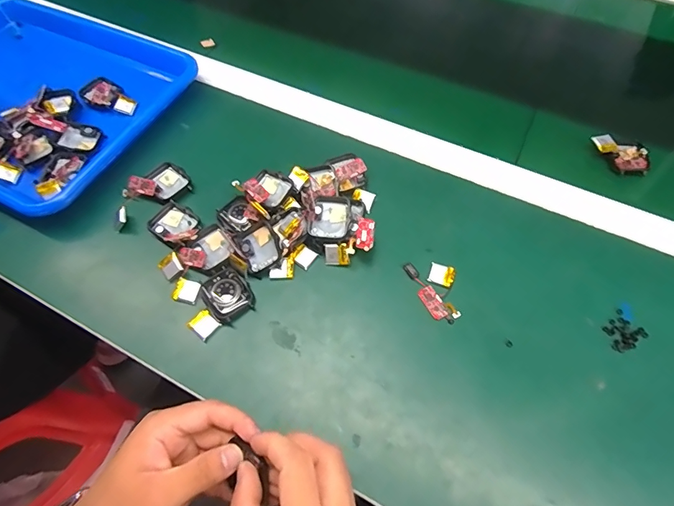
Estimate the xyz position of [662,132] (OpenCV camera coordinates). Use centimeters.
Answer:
(58.8, -21.9, 75.7)

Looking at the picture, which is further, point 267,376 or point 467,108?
point 467,108

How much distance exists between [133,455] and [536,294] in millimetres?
331

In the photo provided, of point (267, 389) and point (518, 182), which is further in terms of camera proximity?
point (518, 182)

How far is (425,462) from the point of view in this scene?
319mm

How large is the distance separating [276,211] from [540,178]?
0.869ft

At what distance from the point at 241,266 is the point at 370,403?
158mm

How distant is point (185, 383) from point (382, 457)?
162 mm

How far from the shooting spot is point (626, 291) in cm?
37.1

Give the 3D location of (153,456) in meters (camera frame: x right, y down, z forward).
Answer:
(-0.120, 0.133, 0.292)

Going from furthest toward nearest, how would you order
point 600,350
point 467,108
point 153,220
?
point 467,108, point 153,220, point 600,350

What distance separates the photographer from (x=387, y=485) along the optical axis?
0.31 meters

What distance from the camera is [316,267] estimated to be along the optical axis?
1.293 feet

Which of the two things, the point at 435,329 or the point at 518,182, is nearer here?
the point at 435,329

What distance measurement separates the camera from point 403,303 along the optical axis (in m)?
0.37

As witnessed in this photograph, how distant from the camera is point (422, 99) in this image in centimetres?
51.5

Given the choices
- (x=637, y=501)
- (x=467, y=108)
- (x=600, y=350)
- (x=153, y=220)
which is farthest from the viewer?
(x=467, y=108)

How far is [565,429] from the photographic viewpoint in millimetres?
325

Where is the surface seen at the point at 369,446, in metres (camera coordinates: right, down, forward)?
(0.024, 0.142, 0.325)

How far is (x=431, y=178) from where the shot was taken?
0.44m

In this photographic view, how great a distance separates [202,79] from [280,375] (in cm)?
36.3

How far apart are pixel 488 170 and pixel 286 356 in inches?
10.64

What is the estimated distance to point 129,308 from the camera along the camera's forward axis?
379 mm
